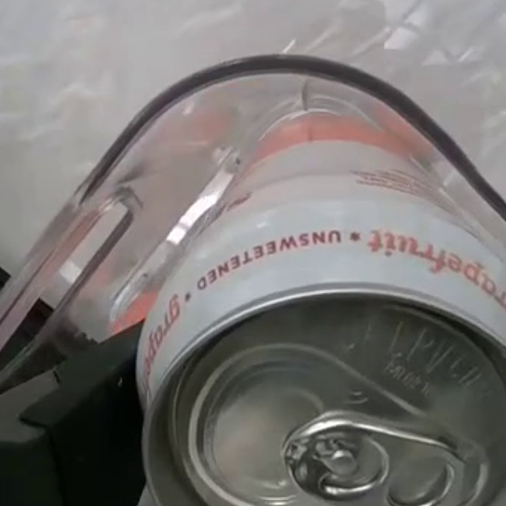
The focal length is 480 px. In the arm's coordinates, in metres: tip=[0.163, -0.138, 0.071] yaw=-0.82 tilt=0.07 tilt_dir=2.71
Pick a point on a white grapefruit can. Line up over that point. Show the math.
White grapefruit can: pixel (346, 372)
Spot straight below the gripper: (336, 333)
Offset right in the image ≈ 0.001 m
Offset up in the image ≈ 0.016 m (measured parallel to the ground, though from here the point appears below the landing spot)
Image right, in the arm's axes = (cos(yaw), sin(yaw)) = (cos(-0.82), sin(-0.82)) = (0.682, -0.731)
Image up, in the arm's axes = (-sin(yaw), cos(yaw)) = (0.731, 0.682)
Move = offset right × image right + offset up × image up = 0.001 × (0.682, -0.731) + 0.016 × (0.731, 0.682) = (0.012, 0.010) m
Target = tip + move = (0.163, -0.138) + (0.012, 0.010) = (0.175, -0.128) m
Distance to move = √(0.012² + 0.010²) = 0.016 m
Lined up already (within 0.02 m)? 0.016 < 0.02, so yes
